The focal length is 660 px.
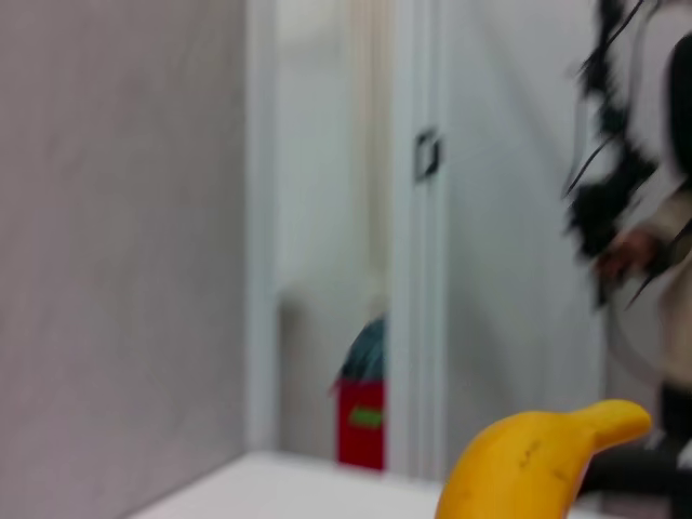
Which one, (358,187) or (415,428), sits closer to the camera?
(415,428)

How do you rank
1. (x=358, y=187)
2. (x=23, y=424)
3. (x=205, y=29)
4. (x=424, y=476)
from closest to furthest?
(x=23, y=424) < (x=205, y=29) < (x=424, y=476) < (x=358, y=187)

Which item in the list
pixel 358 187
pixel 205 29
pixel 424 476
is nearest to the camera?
pixel 205 29

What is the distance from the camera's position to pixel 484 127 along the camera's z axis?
3.204 feet

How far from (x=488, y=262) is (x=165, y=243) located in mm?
546

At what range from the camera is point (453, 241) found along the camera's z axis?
92.2 cm

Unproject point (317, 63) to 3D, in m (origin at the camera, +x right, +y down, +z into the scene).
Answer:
(-0.050, -0.463, 1.536)

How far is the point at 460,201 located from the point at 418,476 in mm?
380

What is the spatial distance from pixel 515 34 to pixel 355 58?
441mm

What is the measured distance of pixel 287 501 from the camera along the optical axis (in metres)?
0.538

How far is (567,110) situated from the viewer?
1102 mm

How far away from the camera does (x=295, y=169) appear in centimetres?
152.2

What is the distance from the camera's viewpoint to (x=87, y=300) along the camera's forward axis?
0.491 metres

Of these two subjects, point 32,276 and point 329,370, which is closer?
point 32,276

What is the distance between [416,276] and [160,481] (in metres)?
0.449

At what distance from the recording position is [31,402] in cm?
44.2

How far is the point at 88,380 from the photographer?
486 mm

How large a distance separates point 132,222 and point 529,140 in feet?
2.312

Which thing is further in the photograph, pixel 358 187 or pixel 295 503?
pixel 358 187

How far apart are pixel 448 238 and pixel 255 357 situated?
0.356 m

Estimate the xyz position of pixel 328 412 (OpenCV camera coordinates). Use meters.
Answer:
(-0.024, 0.333, 1.461)

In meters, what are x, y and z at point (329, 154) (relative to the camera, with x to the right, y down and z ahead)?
(-0.022, -0.247, 1.496)

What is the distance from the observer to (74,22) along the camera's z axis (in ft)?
1.579
